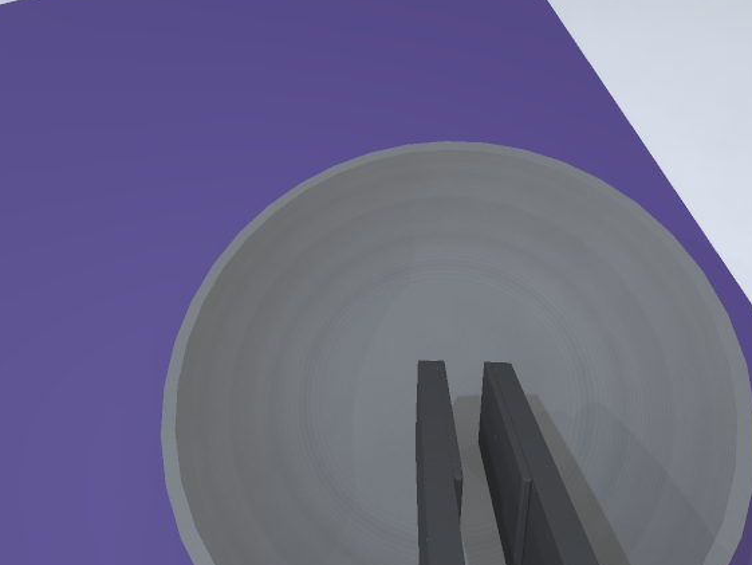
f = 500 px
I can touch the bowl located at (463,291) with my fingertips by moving 0 cm to the right, 1 cm up and 3 cm forward.
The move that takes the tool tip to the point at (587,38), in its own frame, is 6 cm to the right, 9 cm up and 11 cm forward.
